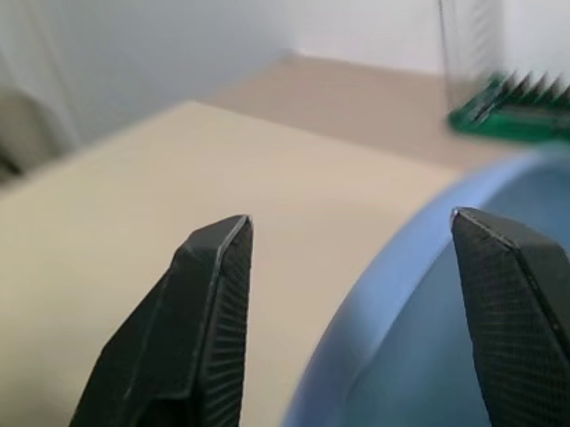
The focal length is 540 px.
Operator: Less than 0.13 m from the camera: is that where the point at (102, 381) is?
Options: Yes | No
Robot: Yes
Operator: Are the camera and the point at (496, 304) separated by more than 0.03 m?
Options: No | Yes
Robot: Yes
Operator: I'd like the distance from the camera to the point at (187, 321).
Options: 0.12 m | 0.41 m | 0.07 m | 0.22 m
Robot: 0.07 m
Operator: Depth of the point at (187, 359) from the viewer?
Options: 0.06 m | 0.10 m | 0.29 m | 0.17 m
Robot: 0.06 m
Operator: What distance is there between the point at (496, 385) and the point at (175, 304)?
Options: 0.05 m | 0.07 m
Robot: 0.05 m
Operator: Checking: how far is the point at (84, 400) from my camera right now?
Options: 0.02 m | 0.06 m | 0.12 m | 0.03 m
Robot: 0.06 m
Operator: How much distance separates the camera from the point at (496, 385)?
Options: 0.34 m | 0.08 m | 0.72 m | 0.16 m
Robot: 0.08 m
